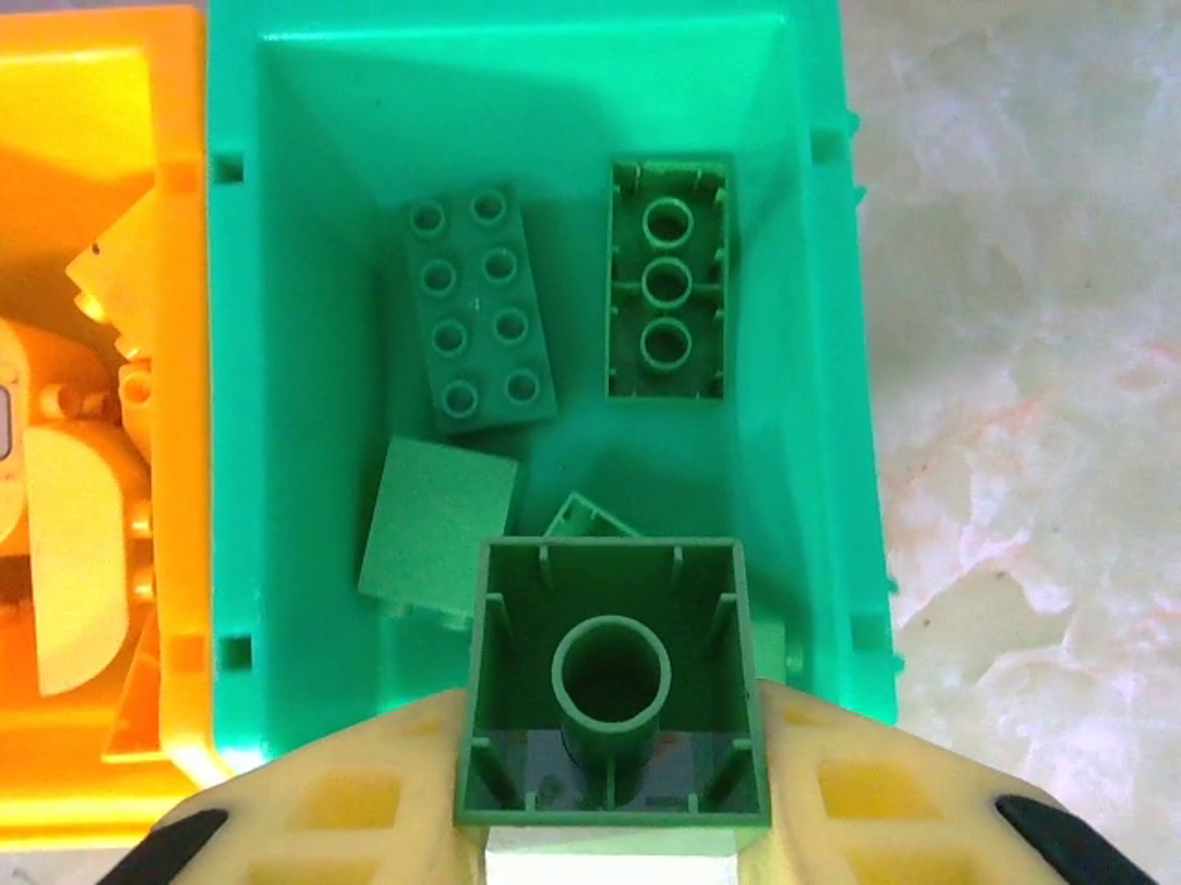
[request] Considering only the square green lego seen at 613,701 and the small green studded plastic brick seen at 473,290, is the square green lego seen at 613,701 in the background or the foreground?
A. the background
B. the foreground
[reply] B
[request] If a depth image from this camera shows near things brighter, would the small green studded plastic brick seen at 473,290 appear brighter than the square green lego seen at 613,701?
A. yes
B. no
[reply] B
